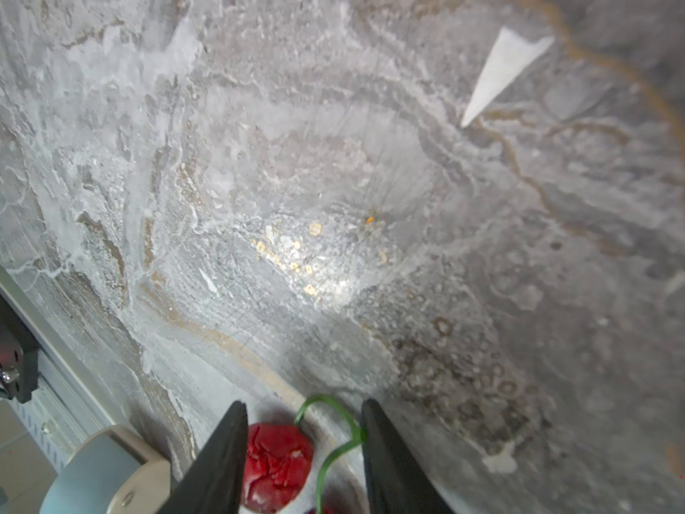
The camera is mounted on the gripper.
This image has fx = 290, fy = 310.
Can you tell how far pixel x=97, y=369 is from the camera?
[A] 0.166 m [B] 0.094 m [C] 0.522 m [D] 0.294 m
A

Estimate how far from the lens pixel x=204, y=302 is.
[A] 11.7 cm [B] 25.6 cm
A

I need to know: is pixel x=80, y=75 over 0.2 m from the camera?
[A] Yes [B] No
B

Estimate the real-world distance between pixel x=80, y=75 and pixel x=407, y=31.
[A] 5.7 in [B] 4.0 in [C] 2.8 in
A

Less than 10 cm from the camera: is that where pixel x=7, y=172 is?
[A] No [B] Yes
A

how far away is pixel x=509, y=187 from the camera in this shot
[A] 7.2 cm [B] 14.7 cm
A

